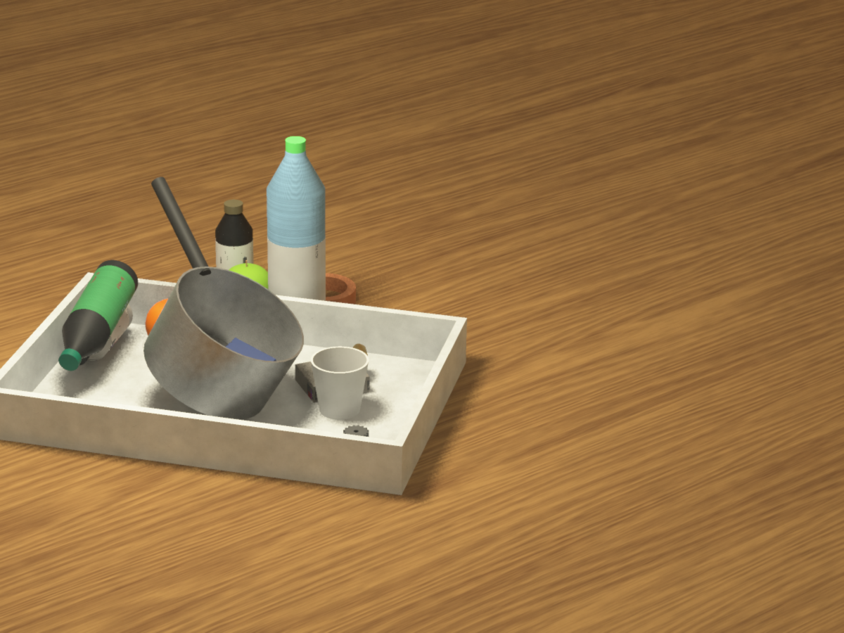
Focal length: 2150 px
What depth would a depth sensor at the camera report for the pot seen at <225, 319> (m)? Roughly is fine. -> Around 3.1 meters.
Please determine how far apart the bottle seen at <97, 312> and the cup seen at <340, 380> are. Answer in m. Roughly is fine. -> Around 0.4 meters.
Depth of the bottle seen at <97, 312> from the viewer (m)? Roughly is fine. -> Around 3.1 meters.
